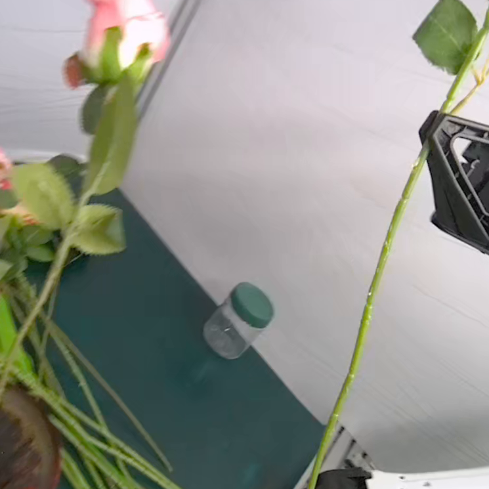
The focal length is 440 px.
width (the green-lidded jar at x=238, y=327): 82 mm.
